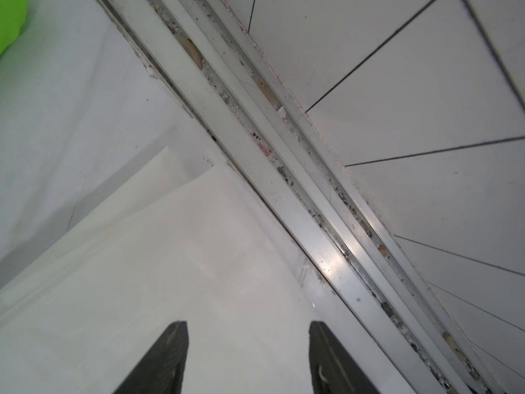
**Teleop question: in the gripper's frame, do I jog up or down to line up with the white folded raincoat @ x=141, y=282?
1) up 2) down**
2) down

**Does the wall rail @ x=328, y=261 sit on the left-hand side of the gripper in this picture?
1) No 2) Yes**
1) No

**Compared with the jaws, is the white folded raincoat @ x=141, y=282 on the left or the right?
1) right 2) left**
2) left

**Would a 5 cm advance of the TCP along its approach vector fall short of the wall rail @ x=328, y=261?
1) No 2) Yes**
2) Yes

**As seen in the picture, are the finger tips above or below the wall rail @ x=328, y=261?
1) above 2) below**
2) below

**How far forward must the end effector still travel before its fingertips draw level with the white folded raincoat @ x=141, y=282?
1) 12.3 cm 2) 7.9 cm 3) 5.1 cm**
3) 5.1 cm

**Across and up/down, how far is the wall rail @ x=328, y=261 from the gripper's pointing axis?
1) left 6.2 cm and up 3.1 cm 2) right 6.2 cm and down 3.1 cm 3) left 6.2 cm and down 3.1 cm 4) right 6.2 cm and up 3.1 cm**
2) right 6.2 cm and down 3.1 cm

